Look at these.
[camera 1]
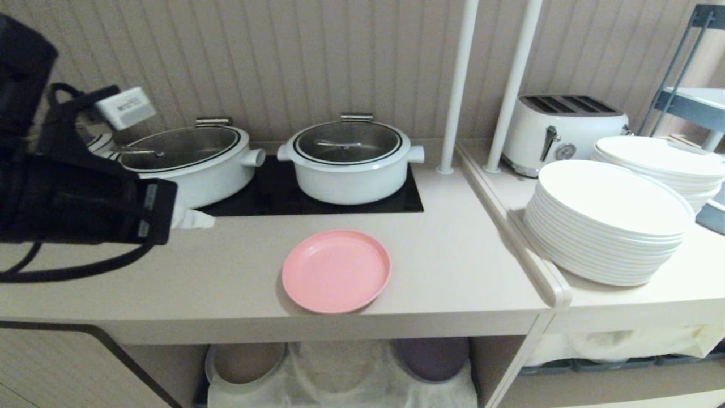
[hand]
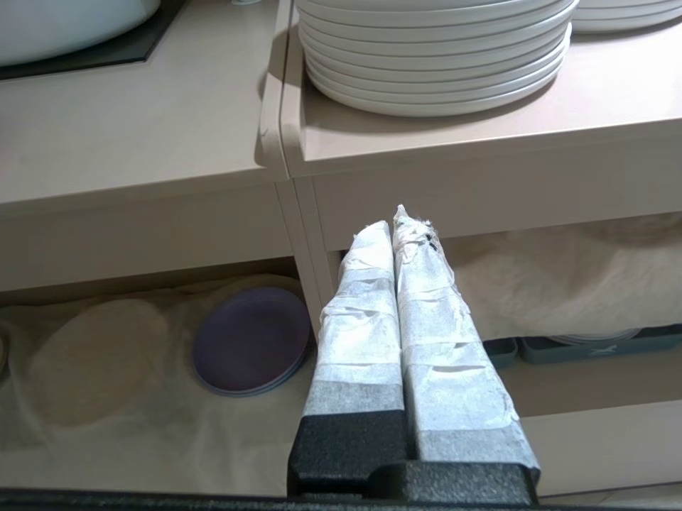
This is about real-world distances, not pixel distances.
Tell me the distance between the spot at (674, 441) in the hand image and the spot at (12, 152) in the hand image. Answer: 1005 mm
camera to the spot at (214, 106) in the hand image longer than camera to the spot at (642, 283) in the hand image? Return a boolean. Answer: false
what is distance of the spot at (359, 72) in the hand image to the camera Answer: 353 mm
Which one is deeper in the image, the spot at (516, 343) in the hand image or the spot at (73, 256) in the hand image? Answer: the spot at (516, 343) in the hand image
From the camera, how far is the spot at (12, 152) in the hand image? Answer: 412 mm
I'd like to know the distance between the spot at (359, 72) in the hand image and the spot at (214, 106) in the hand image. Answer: 151 mm
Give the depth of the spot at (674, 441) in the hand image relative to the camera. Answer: 752 mm
